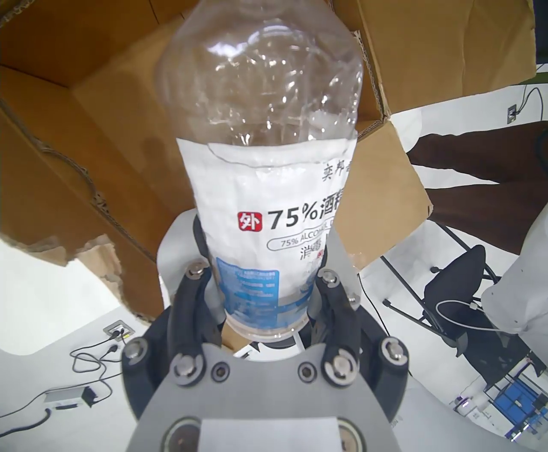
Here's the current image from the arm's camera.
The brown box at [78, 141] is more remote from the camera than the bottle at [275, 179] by fourteen centimetres.
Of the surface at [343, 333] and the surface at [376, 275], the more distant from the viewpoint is the surface at [376, 275].
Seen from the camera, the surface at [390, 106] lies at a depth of twenty-one centimetres.
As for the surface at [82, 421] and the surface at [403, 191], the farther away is the surface at [82, 421].
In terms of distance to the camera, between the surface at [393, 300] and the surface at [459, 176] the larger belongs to the surface at [393, 300].
